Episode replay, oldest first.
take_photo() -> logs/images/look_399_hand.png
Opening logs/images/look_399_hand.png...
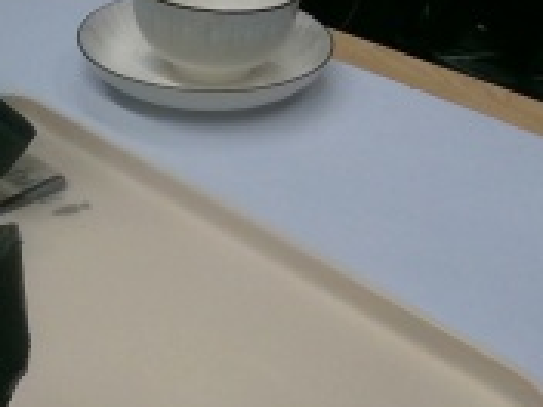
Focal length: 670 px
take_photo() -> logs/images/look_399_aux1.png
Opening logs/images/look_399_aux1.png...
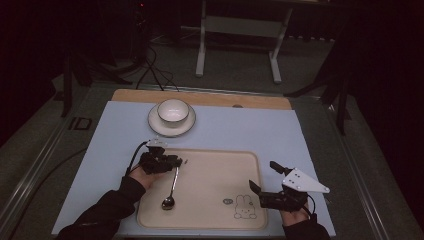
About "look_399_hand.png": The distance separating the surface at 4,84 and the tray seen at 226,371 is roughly 0.295 m.
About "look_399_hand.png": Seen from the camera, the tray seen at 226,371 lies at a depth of 0.272 m.
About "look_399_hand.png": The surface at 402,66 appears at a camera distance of 0.586 m.
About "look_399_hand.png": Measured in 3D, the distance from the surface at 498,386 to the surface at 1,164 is 0.251 m.
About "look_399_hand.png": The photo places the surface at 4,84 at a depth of 0.461 m.
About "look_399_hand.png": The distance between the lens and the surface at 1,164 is 0.329 m.
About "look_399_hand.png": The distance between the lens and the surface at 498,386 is 0.273 m.
